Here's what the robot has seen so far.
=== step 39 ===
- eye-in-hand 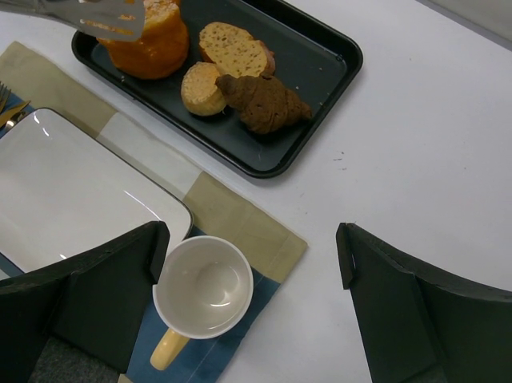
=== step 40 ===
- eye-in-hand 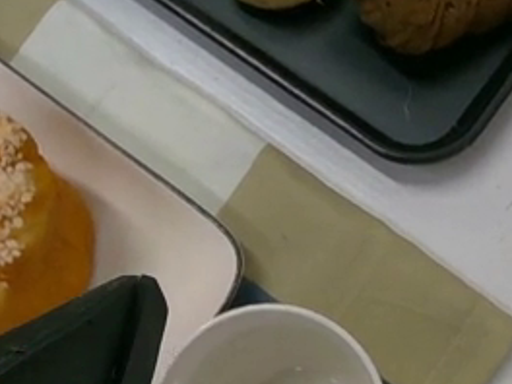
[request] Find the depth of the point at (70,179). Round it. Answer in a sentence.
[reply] The distance from the camera to the point at (70,179) is 0.37 metres.
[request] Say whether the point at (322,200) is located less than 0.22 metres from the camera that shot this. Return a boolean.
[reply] False
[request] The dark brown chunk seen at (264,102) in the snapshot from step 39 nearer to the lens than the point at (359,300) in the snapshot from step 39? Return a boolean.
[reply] False
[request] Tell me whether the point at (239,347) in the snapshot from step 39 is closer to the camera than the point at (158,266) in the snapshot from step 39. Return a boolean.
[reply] False
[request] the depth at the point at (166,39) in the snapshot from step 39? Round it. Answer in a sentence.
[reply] Looking through the camera, the point at (166,39) in the snapshot from step 39 is about 0.38 metres away.
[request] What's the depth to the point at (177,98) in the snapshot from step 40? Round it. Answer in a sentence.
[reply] The camera sees the point at (177,98) in the snapshot from step 40 at a depth of 0.39 metres.
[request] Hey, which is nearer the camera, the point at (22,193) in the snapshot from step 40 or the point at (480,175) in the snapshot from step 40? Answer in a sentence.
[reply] Between the point at (22,193) in the snapshot from step 40 and the point at (480,175) in the snapshot from step 40, the one more in the foreground is the point at (22,193) in the snapshot from step 40.
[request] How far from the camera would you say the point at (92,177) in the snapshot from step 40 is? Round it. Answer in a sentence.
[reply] From the look of it, the point at (92,177) in the snapshot from step 40 is 0.37 metres from the camera.
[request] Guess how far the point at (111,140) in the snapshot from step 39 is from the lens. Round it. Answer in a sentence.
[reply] From the lens, the point at (111,140) in the snapshot from step 39 is about 0.38 metres away.
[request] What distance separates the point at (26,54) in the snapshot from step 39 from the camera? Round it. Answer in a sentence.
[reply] In camera coordinates, the point at (26,54) in the snapshot from step 39 has a depth of 0.41 metres.
